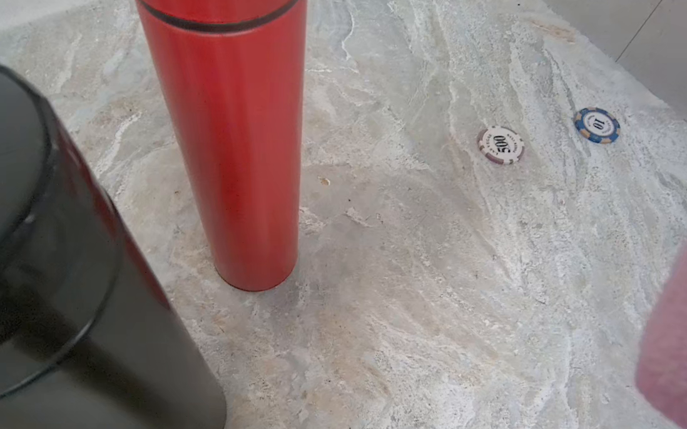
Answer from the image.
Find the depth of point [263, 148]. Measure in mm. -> Looks like 192 mm.
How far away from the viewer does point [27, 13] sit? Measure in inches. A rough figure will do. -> About 17 in from the camera.
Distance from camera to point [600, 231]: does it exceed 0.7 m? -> No.
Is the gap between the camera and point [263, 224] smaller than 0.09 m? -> No.
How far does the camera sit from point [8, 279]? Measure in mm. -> Depth: 65 mm.
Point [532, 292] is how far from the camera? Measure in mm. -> The camera is 322 mm from point [532, 292].
